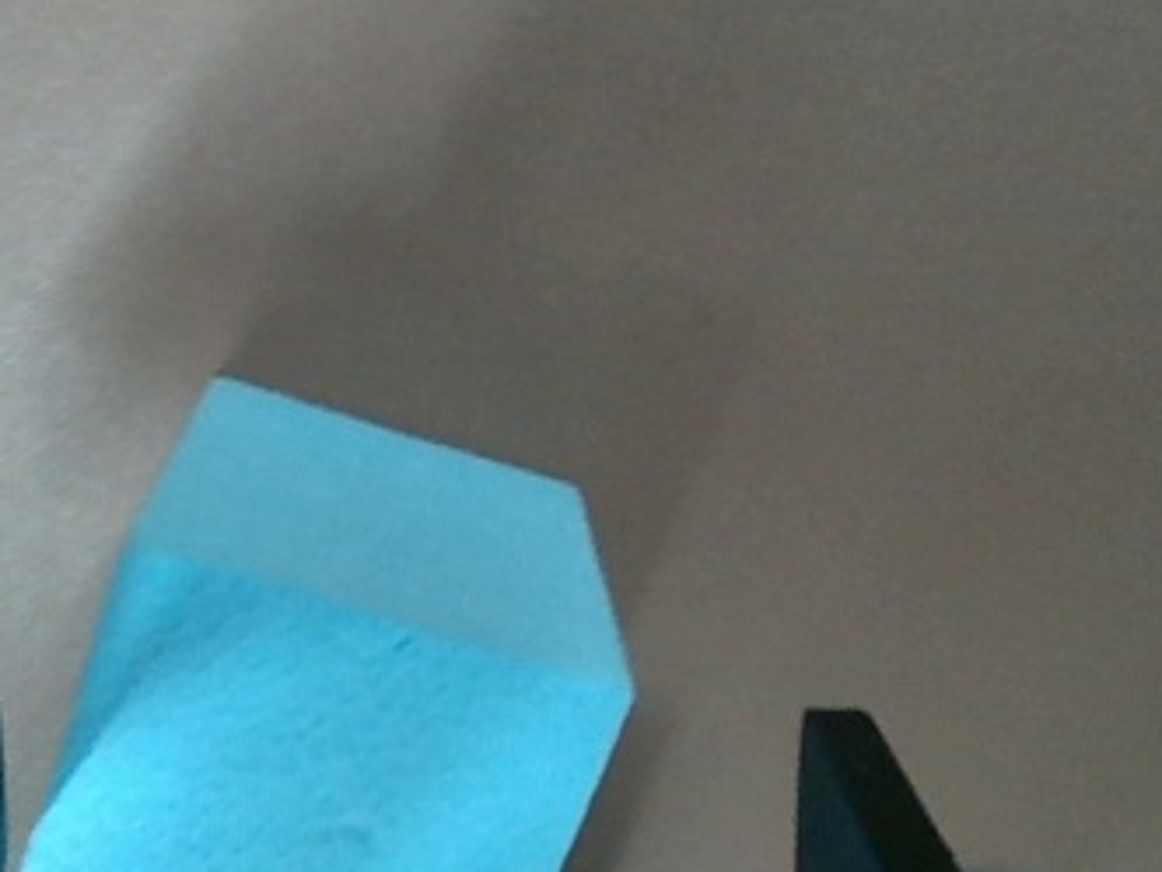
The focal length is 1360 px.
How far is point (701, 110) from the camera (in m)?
0.20
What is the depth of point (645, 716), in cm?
22.0
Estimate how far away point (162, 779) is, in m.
0.15
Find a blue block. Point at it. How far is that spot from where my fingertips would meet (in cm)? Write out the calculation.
Where the fingertips would meet: at (401, 780), depth ≈ 16.4 cm
Blue block: at (355, 698), depth ≈ 15.1 cm
Forward = object depth - fingertip depth = 15.1 - 16.4 = -1.3 cm
Right of the fingertips ≈ -0.4 cm
Down from the fingertips ≈ -1.4 cm
Total distance = √(forward² + right² + down²) = √((-1.3)² + (-0.4)² + (-1.4)²) = 2.0 cm
